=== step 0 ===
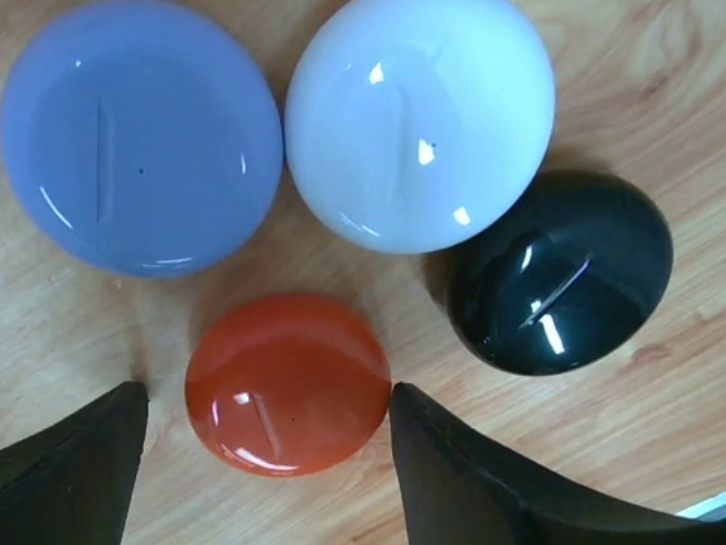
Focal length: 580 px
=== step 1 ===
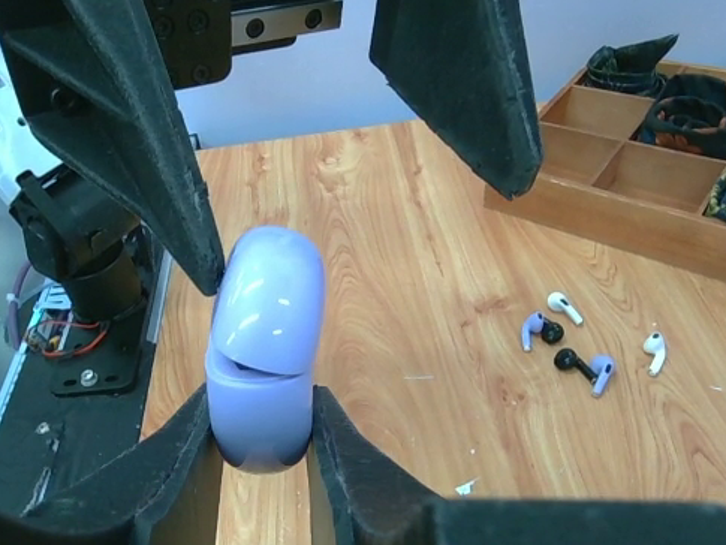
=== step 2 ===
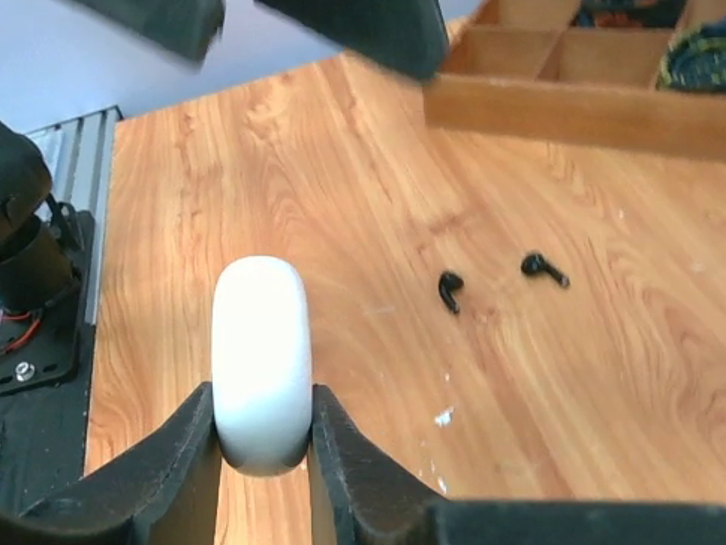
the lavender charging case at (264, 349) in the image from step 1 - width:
0.8 inches
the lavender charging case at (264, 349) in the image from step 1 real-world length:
1.9 inches
